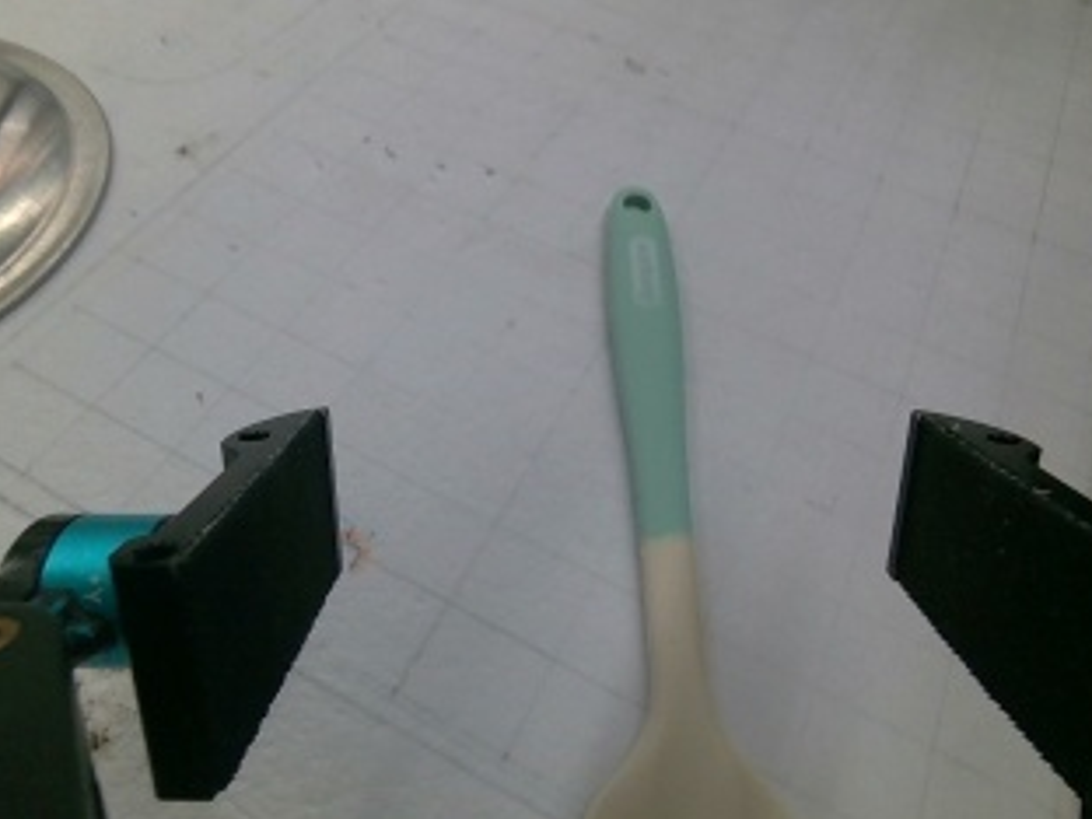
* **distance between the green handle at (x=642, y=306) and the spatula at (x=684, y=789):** 110 millimetres
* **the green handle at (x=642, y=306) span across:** 16 millimetres
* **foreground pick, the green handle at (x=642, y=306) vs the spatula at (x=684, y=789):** the spatula
